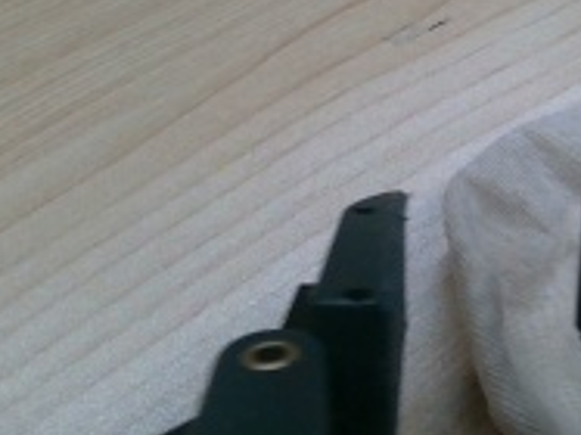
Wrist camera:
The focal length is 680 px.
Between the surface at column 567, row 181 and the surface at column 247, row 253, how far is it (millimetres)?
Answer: Approx. 69 millimetres.
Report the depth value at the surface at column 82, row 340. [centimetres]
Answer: Approx. 14.3 centimetres.
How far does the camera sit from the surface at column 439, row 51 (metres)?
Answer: Approx. 0.171 metres.
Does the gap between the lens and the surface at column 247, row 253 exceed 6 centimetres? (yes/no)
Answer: Yes.
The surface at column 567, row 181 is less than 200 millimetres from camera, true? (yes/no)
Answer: Yes.
